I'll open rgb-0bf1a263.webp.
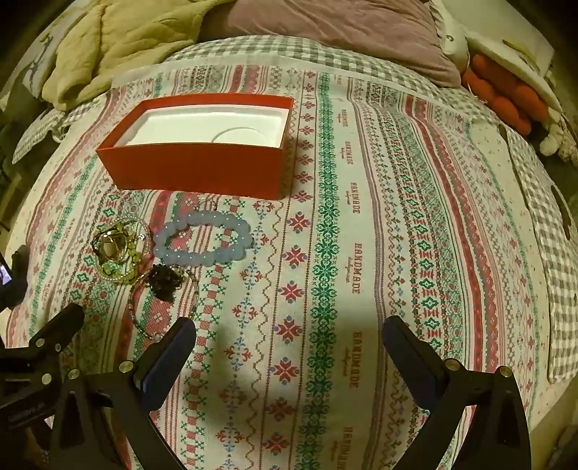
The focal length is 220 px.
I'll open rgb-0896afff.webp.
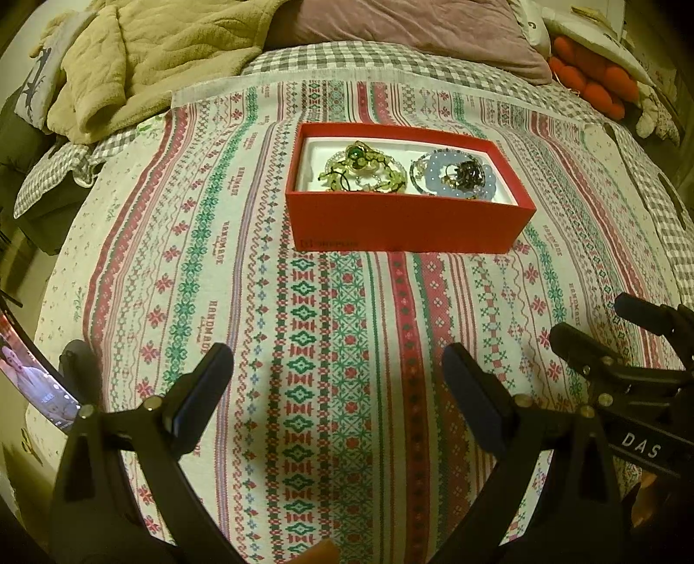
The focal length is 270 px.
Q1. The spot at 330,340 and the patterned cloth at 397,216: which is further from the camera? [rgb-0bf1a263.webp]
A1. The patterned cloth at 397,216

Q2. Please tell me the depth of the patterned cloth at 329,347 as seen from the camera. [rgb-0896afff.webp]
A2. 163 mm

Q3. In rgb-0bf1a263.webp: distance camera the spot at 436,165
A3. 240 mm

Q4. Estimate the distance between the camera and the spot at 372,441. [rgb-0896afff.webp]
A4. 132 mm

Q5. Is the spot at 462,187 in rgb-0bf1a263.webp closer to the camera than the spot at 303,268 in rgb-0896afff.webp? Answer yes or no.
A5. No

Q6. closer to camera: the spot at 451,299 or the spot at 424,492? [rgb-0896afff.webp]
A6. The spot at 424,492

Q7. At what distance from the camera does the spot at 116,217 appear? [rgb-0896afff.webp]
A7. 247 mm

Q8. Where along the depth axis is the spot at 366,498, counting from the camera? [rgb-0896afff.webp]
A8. 113 mm

